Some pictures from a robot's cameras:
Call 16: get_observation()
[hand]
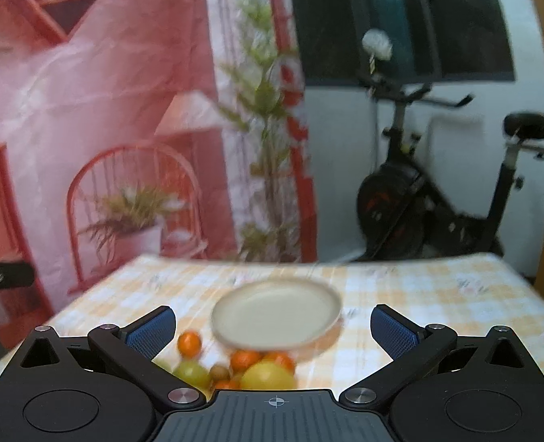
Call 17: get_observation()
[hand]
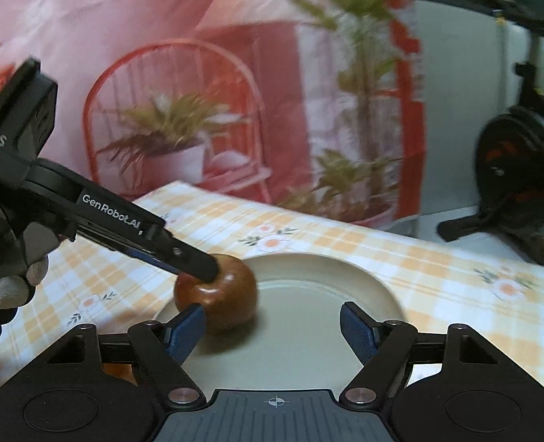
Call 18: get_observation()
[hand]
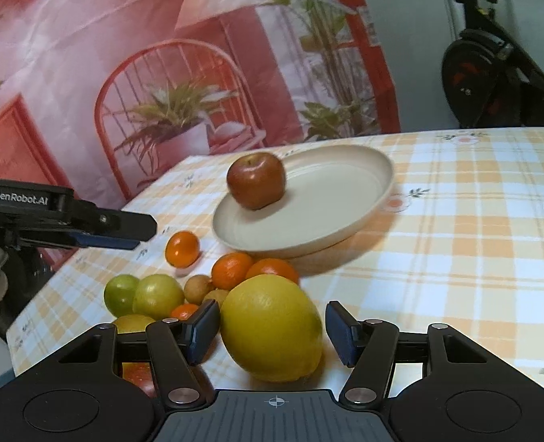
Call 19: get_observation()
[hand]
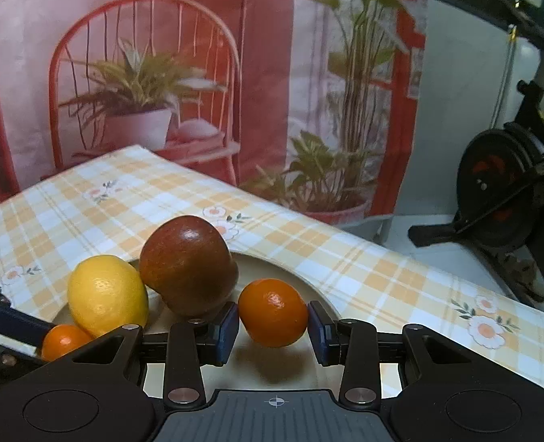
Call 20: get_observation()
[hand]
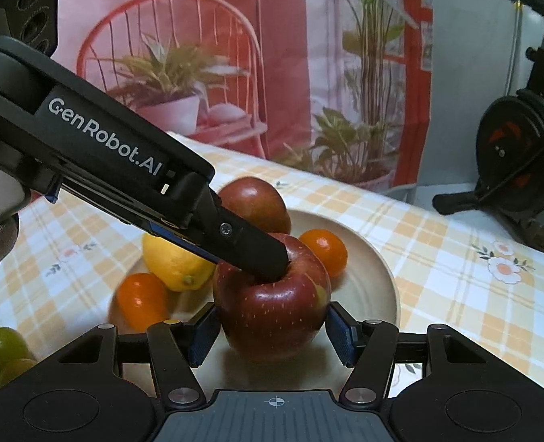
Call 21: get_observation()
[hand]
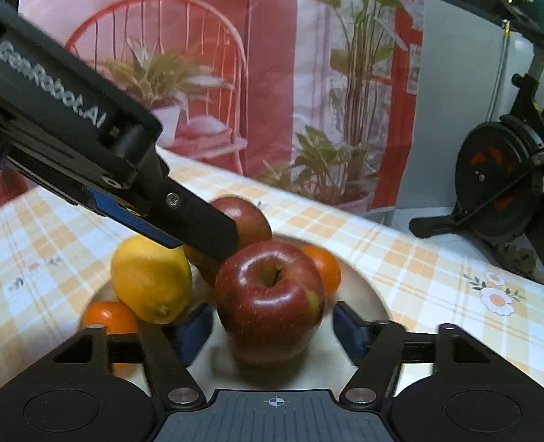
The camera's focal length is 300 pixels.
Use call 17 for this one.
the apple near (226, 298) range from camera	20.4 cm
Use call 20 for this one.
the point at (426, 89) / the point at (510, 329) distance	76.9 cm
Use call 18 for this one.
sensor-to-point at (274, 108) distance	80.9 cm
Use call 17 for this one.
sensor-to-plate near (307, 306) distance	24.2 cm
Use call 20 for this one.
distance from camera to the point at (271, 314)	11.1 cm
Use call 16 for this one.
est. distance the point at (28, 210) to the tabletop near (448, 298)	93.3 cm
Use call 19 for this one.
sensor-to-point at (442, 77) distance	100.0 cm
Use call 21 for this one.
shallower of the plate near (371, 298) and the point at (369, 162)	the plate near (371, 298)
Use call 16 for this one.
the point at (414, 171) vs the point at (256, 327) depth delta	83.1 cm
